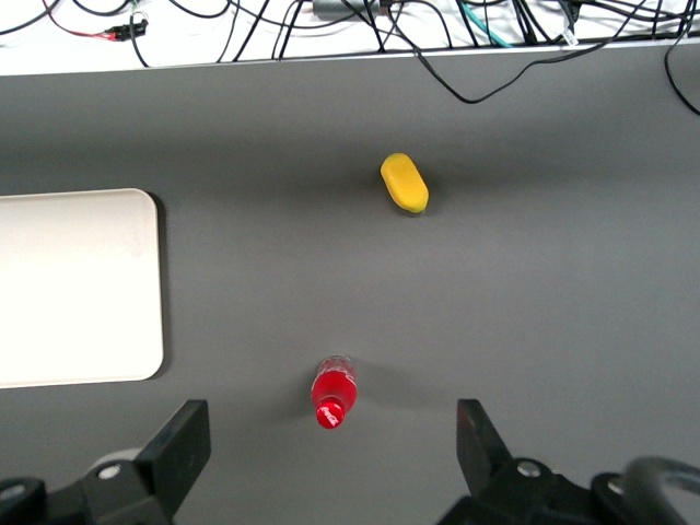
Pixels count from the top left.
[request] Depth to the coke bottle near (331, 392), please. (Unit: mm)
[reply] The coke bottle near (331, 392) sits about 445mm away.
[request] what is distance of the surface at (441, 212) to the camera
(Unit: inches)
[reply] I'd estimate 23.6in.
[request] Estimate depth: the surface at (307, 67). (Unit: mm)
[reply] About 606mm.
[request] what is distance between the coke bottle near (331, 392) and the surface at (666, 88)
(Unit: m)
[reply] Around 0.642m, point to point.
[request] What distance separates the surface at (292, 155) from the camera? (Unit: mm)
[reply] It's roughly 601mm from the lens.
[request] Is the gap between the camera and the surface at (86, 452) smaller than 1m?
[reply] Yes
